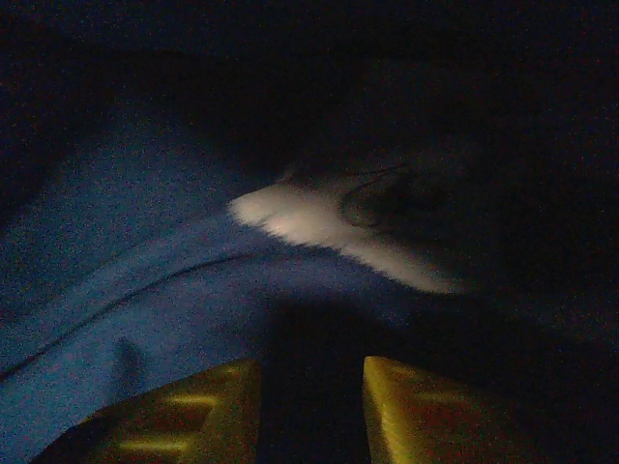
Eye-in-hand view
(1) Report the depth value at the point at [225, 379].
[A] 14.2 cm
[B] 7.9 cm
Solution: [B] 7.9 cm
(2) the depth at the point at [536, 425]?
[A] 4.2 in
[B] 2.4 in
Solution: [B] 2.4 in
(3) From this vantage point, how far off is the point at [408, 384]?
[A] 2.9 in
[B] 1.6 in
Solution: [A] 2.9 in
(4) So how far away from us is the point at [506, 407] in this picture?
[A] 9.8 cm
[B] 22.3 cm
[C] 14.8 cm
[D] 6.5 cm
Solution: [D] 6.5 cm
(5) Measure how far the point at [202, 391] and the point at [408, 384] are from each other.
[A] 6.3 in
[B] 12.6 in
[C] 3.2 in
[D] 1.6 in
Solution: [D] 1.6 in
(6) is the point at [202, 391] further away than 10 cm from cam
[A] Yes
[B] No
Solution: [B] No
